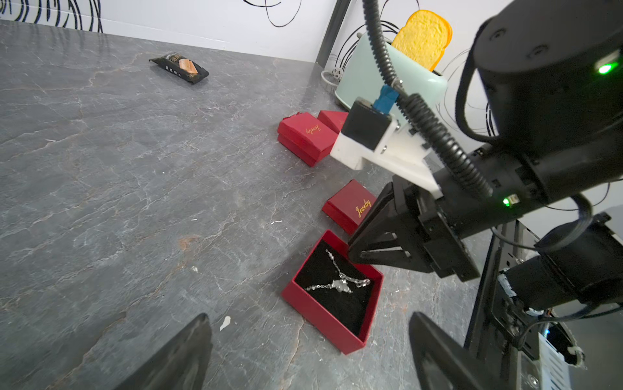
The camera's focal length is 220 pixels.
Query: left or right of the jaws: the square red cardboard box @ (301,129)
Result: Left, no doubt.
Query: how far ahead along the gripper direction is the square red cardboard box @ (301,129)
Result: Roughly 0.313 m.
